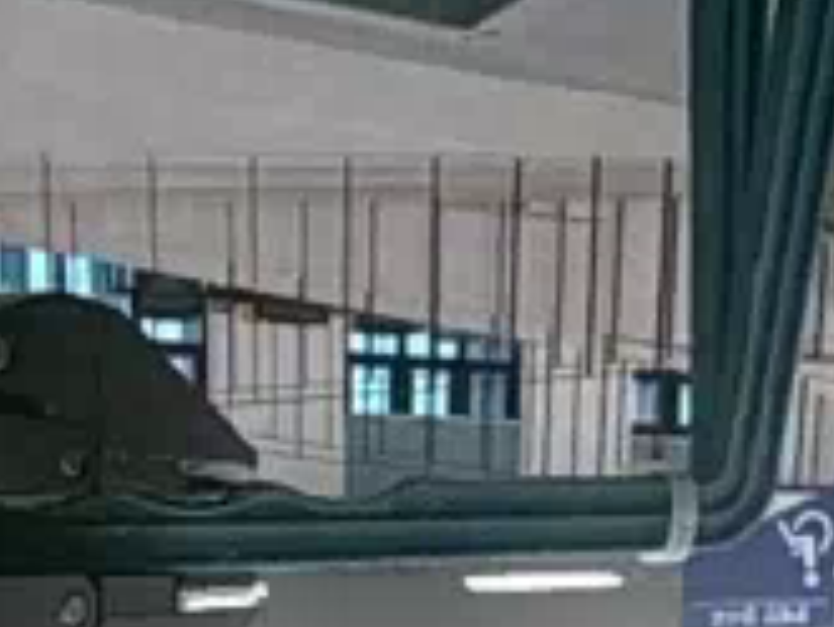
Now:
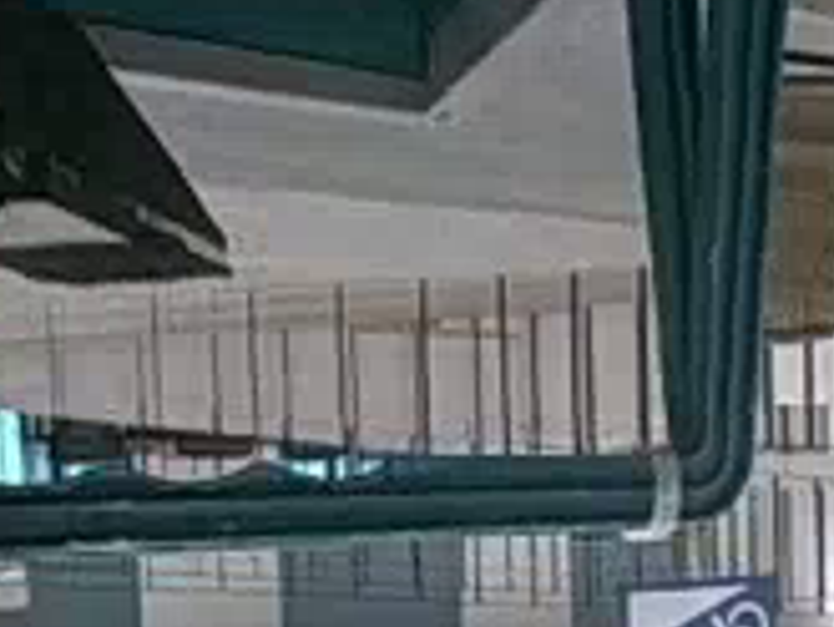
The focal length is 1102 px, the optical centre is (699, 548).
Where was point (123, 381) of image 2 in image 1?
[216, 239]
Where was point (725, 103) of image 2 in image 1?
moved
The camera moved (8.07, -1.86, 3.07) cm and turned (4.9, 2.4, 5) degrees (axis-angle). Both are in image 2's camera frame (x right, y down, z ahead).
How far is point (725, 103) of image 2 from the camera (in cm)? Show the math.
Same point in image 1: it moved, so can't triangulate
Depth by eye ~ 18.1 cm
